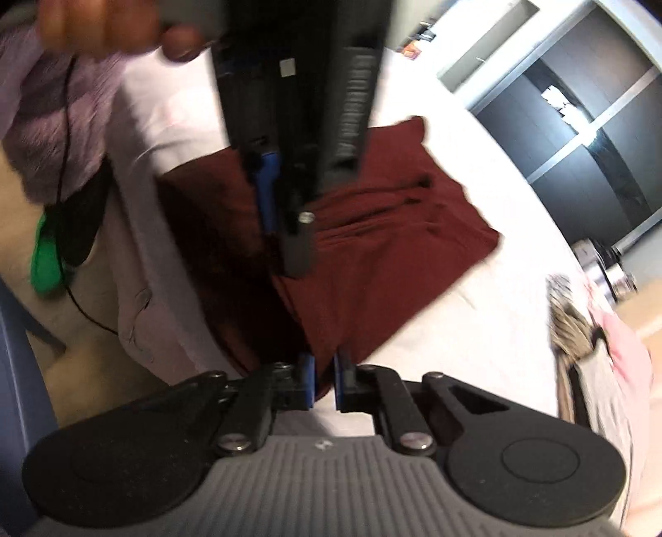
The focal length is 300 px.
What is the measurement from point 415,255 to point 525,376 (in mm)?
222

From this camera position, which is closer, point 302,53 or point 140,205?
point 302,53

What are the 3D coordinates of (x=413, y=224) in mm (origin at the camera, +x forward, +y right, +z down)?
(269, 78, -49)

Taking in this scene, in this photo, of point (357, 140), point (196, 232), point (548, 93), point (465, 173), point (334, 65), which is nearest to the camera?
point (334, 65)

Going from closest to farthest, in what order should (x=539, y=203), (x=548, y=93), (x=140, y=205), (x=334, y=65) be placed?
(x=334, y=65) < (x=140, y=205) < (x=539, y=203) < (x=548, y=93)

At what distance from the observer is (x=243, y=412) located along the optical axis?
66 mm

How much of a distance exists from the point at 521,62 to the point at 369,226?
271.5cm

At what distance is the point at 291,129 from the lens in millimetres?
91

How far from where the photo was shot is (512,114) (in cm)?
193.4

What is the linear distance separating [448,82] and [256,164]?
178.66 inches

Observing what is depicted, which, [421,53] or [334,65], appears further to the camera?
[421,53]

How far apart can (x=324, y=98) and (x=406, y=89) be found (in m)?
0.802

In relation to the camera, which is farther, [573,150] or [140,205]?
[573,150]

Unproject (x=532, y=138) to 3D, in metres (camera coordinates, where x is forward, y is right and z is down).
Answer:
(1.906, 1.658, -1.132)

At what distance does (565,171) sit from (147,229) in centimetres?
272.2

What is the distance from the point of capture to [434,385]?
0.080 meters

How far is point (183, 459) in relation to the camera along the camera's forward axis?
0.047 metres

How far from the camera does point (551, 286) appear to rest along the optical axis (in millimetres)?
550

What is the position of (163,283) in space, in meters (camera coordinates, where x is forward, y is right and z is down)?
(0.206, -0.119, 0.004)

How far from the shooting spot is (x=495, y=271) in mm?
386

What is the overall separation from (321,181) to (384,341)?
128 millimetres

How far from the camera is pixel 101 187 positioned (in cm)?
26.2

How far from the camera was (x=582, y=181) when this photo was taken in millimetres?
1741
